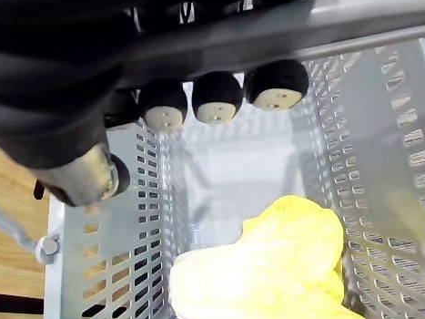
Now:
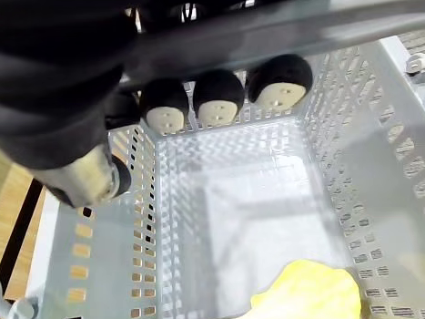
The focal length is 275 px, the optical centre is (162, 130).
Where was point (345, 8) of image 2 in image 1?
moved
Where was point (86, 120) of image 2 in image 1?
on the gripper
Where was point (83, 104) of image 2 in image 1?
on the gripper
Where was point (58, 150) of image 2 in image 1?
on the gripper
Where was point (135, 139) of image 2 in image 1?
hidden
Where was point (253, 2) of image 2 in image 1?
on the gripper
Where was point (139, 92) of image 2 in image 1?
on the gripper
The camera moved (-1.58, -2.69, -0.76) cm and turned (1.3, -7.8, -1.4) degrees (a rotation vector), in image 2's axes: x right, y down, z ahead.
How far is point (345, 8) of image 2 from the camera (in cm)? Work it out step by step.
Match in image 1: it moved, so can't triangulate
Depth ≈ 7.1 cm
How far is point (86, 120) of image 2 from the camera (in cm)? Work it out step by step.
Match in image 1: it moves with the camera, so can't triangulate
Depth ≈ 6.4 cm
